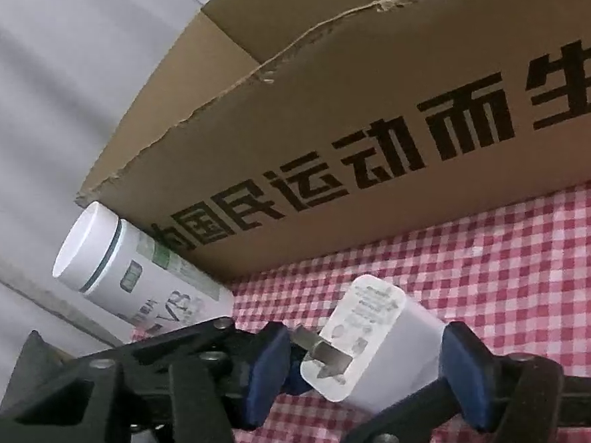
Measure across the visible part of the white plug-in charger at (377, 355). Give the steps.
Physical size ≈ 3.5 cm
Edges: (346, 403), (414, 301)
Size in pixels = √((414 − 346)² + (403 − 301)²) = 123 px
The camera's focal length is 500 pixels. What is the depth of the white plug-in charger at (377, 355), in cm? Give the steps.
Distance from the camera = focal length × physical size ÷ size in pixels = 500 × 3.5 ÷ 123 = 14.2 cm
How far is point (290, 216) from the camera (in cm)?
24.5
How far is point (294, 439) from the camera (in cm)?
21.8
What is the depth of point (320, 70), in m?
0.164
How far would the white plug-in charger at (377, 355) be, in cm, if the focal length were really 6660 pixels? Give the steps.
Distance from the camera = focal length × physical size ÷ size in pixels = 6660 × 3.5 ÷ 123 = 189.5 cm
